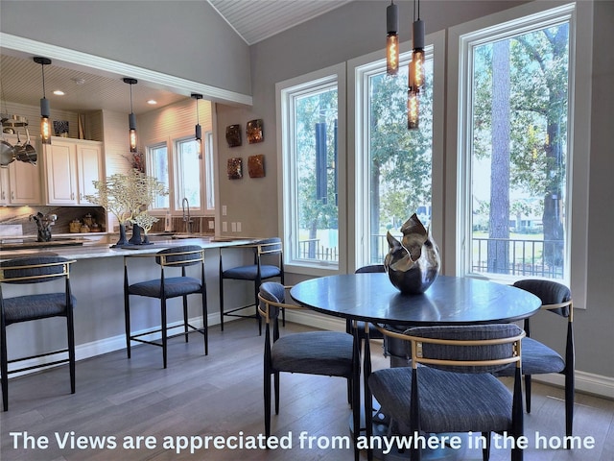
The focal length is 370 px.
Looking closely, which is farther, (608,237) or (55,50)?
(55,50)

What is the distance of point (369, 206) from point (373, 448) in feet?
7.14

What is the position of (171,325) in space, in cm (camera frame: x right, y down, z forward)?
(-139, 97, 378)

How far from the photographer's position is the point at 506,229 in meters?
2.82

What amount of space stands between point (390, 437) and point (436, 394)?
635 millimetres

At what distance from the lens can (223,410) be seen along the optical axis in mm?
2293

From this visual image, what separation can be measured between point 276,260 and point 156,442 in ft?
8.30

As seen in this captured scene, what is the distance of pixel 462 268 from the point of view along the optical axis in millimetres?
2971

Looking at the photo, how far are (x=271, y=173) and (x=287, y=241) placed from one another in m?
0.82

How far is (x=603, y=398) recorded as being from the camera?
2.38 m

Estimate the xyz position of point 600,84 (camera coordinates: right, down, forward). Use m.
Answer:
(1.86, -0.92, 2.34)

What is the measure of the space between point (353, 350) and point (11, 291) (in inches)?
105

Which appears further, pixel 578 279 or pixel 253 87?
pixel 253 87

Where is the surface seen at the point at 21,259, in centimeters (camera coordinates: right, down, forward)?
(-180, 18, 234)

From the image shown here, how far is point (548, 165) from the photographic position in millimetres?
2633

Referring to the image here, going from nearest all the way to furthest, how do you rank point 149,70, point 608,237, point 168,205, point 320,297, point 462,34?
point 320,297, point 608,237, point 462,34, point 149,70, point 168,205

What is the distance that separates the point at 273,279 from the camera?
14.4ft

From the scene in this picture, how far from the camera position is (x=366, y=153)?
139 inches

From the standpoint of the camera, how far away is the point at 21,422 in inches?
87.1

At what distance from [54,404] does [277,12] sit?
3.91 m

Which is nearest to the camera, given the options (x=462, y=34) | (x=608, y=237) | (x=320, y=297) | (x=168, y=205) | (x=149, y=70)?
(x=320, y=297)

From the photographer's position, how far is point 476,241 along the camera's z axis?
2.95m

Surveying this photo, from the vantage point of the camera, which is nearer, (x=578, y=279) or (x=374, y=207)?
(x=578, y=279)
